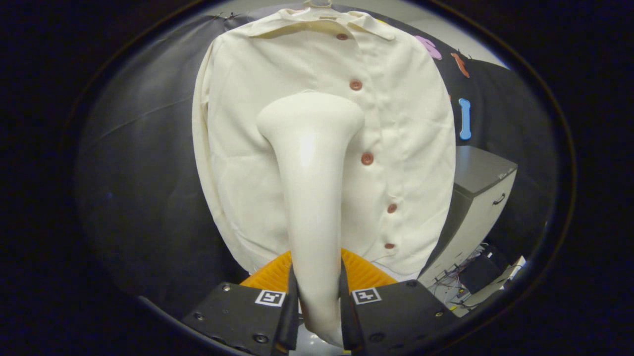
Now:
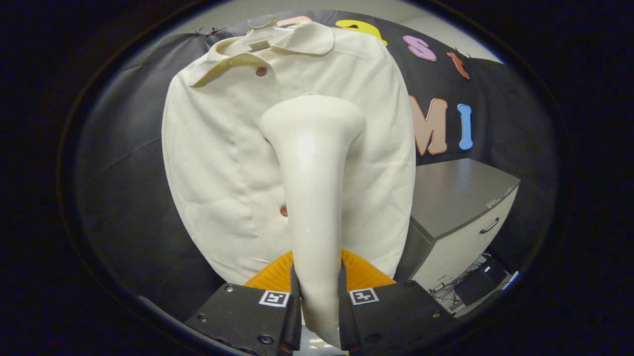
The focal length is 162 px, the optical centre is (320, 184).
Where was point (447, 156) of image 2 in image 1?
hidden
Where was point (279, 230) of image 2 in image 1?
[357, 183]
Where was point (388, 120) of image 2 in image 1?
[438, 95]
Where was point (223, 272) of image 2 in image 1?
[262, 255]
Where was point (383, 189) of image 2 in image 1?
[439, 147]
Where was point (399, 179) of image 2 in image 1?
[448, 141]
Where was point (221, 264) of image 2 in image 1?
[261, 244]
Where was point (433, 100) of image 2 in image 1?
hidden
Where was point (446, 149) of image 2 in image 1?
hidden
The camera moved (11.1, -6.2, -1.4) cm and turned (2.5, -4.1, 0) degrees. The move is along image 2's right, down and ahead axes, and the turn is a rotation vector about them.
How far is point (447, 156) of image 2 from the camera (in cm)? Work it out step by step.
In image 1: hidden, so can't triangulate
Depth by eye ≈ 63.0 cm
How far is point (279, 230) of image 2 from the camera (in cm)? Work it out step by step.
In image 1: (357, 183)
Lens distortion: too large to triangulate
Depth by eye ≈ 20.0 cm
